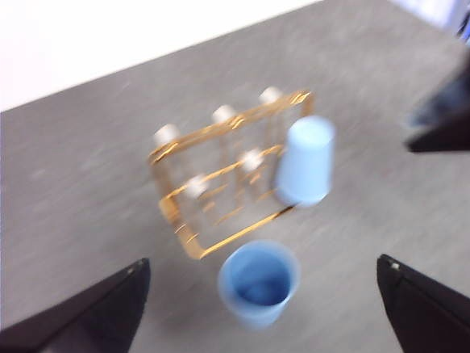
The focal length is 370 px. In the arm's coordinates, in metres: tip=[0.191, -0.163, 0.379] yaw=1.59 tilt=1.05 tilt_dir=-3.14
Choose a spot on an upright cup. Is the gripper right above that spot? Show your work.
Upright cup: pixel (259, 282)
Spot straight below the gripper: below the picture
Gap right in the picture: about 0.000 m
Gap up in the picture: about 0.159 m
Picture right, in the arm's axes = (cos(yaw), sin(yaw)) = (cos(1.59), sin(1.59)) = (-0.019, 1.000)
Picture up, in the arm's axes = (-sin(yaw), cos(yaw)) = (-1.000, -0.019)
Move = gap right * picture right + gap up * picture up = 0.000 * (-0.019, 1.000) + 0.159 * (-1.000, -0.019) = (-0.159, -0.003) m
Goal = tip + move = (0.191, -0.163) + (-0.159, -0.003) = (0.032, -0.166) m
Distance to move = sqrt((-0.159)^2 + (-0.003)^2) = 0.159 m
Lined up (within 0.02 m)? 0.159 >= 0.02, so no
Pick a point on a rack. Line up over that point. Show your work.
Rack: pixel (190, 140)
Spot straight below the gripper: below the picture
Gap right in the picture: about -0.091 m
Gap up in the picture: about 0.298 m
Picture right, in the arm's axes = (cos(yaw), sin(yaw)) = (cos(1.59), sin(1.59)) = (-0.019, 1.000)
Picture up, in the arm's axes = (-sin(yaw), cos(yaw)) = (-1.000, -0.019)
Move = gap right * picture right + gap up * picture up = -0.091 * (-0.019, 1.000) + 0.298 * (-1.000, -0.019) = (-0.296, -0.097) m
Goal = tip + move = (0.191, -0.163) + (-0.296, -0.097) = (-0.105, -0.260) m
Distance to move = sqrt((-0.296)^2 + (-0.097)^2) = 0.311 m
Lined up before the move (within 0.02 m)? 0.311 >= 0.02, so no
